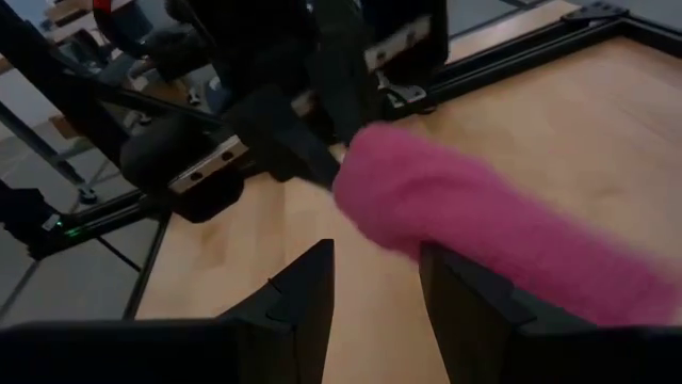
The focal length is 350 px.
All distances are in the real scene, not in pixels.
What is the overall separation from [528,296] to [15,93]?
4.230 metres

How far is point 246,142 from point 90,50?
116.25 inches

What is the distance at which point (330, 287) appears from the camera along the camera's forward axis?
93mm

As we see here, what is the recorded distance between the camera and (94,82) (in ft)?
1.449

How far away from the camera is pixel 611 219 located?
302mm

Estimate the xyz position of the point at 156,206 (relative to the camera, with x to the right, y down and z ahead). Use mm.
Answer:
(-310, 21, 570)

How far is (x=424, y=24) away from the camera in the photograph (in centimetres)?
19.0

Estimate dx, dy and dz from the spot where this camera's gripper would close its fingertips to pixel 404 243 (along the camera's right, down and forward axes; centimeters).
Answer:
(0.9, -0.2, 0.3)

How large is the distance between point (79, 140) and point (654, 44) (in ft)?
9.779

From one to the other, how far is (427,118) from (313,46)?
1.173ft

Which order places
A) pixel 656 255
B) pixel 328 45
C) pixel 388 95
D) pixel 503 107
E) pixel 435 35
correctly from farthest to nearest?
pixel 388 95
pixel 503 107
pixel 656 255
pixel 435 35
pixel 328 45

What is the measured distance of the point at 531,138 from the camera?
40.5cm

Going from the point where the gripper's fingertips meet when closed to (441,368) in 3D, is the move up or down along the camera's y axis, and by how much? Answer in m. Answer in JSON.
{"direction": "down", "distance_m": 0.116}

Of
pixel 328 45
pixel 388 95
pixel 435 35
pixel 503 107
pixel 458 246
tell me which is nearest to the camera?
pixel 458 246

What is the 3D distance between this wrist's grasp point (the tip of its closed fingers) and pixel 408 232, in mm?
12

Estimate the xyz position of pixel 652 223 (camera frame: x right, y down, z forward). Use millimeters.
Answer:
(260, 25, 287)

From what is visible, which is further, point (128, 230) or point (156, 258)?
point (128, 230)

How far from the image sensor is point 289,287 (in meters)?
0.072

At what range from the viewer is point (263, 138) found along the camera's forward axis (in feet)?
0.549

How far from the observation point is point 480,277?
7.7cm

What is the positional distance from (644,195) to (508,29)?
408mm

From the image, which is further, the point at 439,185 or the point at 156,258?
the point at 156,258

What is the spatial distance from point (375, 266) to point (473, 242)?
0.264 m

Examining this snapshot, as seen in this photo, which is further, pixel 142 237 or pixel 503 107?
pixel 142 237

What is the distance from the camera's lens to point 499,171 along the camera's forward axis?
38.8 cm

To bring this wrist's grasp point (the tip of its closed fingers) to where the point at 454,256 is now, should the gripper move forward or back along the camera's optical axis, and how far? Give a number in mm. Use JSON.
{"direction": "back", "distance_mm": 19}

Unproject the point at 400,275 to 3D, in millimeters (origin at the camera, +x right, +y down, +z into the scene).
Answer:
(55, 80, 337)
